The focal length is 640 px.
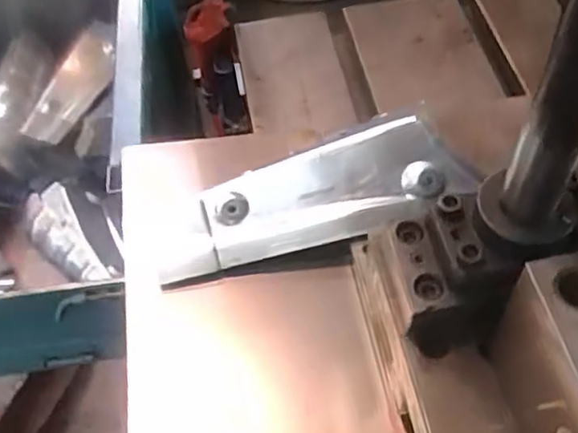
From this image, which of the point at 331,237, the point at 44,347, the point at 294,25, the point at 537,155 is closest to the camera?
the point at 537,155

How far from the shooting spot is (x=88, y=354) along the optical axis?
3.448ft

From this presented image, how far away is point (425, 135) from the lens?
0.59 m

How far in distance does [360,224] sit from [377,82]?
0.849ft

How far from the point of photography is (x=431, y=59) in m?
0.78

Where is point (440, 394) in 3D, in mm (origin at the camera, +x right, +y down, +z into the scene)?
(92, 108, 383)

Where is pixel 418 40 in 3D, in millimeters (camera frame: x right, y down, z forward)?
(159, -217, 774)

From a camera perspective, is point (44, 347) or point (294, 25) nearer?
point (294, 25)

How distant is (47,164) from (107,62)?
234 millimetres

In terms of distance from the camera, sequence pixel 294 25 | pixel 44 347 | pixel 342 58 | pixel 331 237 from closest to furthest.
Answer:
pixel 331 237
pixel 342 58
pixel 294 25
pixel 44 347

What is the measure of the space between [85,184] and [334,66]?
0.61 meters

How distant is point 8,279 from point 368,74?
73.5 centimetres

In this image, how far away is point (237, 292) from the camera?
579mm

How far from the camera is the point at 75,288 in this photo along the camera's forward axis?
0.92 meters

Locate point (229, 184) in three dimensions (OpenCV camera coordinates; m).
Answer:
(-0.055, -0.030, 0.603)

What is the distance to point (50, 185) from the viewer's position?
118.2cm

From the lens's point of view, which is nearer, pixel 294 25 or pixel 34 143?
pixel 294 25

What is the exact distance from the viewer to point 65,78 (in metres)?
1.24

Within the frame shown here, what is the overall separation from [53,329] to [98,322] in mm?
68

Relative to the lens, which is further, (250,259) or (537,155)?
(250,259)

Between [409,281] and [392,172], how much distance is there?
0.22 meters

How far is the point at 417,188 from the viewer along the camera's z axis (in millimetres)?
581

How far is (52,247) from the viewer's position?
1.19 m
